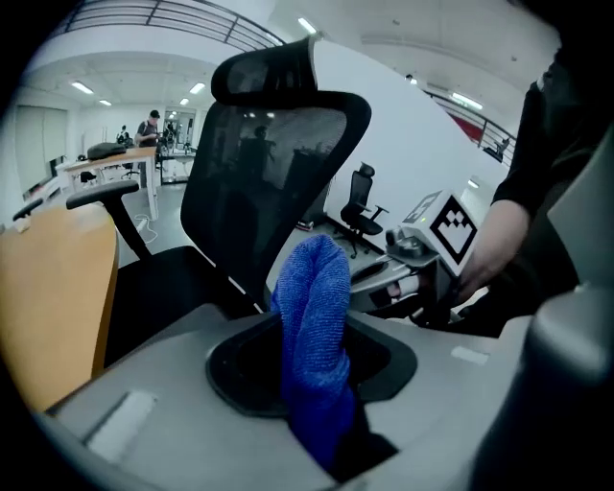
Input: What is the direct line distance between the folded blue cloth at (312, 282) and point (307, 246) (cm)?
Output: Straight line: 2.7 cm.
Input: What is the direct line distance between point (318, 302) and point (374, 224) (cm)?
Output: Straight line: 200.2 cm.
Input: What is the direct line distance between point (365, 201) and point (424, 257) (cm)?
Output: Straight line: 207.7 cm.
